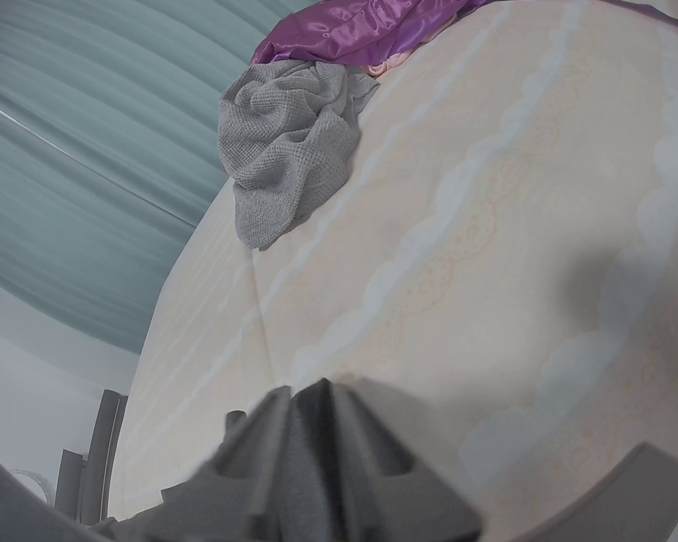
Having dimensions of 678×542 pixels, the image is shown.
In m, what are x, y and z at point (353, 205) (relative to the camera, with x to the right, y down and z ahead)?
(0.010, -0.043, 0.156)

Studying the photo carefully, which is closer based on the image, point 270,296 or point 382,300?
point 382,300

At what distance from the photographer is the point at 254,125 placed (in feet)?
0.574

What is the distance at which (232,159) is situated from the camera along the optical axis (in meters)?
0.196

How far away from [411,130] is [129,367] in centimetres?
294.4

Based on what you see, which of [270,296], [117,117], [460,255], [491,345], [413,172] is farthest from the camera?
[117,117]

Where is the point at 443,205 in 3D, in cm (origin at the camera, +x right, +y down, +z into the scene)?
(4.9, -3.0, 10.6)

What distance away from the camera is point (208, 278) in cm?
36.0

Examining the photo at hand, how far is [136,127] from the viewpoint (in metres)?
0.913

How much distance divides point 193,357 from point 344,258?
0.241 meters

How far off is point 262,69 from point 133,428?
0.767 metres

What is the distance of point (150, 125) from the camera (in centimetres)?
94.3

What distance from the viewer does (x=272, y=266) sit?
0.662 feet

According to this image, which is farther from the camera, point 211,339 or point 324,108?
point 211,339

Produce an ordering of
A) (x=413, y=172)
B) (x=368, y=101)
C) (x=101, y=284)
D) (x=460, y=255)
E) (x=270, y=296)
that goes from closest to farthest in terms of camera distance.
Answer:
1. (x=460, y=255)
2. (x=413, y=172)
3. (x=270, y=296)
4. (x=368, y=101)
5. (x=101, y=284)

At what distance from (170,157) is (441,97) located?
1.510m

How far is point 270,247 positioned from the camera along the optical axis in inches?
8.81

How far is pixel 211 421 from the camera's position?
15.8 cm

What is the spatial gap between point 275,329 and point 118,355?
285.7cm

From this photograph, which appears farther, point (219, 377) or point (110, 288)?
point (110, 288)

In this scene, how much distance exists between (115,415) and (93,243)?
1475 mm

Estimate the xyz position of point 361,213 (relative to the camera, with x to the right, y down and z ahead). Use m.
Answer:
(0.014, -0.035, 0.147)

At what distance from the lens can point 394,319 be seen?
0.327ft
